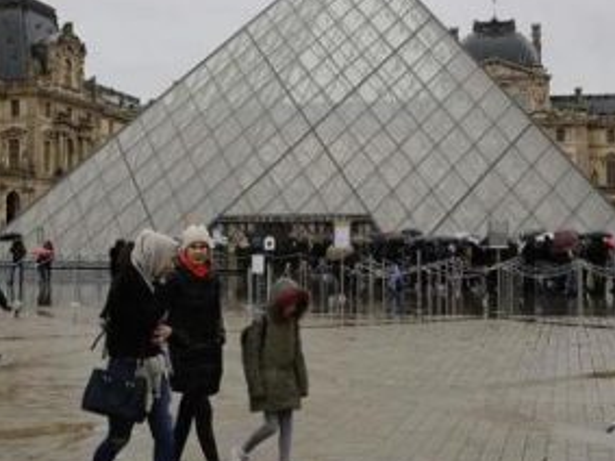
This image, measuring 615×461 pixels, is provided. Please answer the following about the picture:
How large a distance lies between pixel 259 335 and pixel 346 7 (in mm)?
22343

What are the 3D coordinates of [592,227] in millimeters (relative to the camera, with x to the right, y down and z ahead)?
(5571, -76, 21836)

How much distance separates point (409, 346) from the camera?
1206 cm

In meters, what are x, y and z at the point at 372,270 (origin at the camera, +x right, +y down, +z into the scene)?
(1.14, 0.70, 19.50)

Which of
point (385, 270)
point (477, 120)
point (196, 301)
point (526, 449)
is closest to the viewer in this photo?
point (196, 301)

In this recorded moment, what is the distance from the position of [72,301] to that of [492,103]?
394 inches

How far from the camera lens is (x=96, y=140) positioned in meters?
68.1

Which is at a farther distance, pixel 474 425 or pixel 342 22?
pixel 342 22

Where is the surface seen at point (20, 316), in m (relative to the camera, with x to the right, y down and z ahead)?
(-4.30, 1.28, 16.47)

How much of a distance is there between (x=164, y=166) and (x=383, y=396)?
1641 centimetres

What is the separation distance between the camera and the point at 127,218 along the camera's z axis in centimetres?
2328

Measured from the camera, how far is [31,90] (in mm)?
61497

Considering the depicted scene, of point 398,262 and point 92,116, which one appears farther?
point 92,116

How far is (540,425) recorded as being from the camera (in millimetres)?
7167

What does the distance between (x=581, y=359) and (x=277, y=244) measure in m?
12.3

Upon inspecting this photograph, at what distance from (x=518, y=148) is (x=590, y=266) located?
465 centimetres

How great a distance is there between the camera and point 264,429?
5.54 m

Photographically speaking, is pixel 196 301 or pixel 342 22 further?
pixel 342 22

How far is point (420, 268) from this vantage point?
1867cm

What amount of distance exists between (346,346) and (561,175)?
38.2 ft

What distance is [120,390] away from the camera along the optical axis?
15.8ft

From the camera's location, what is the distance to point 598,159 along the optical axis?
78.8m

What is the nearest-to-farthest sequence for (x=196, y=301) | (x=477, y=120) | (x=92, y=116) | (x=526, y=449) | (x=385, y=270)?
(x=196, y=301) → (x=526, y=449) → (x=385, y=270) → (x=477, y=120) → (x=92, y=116)
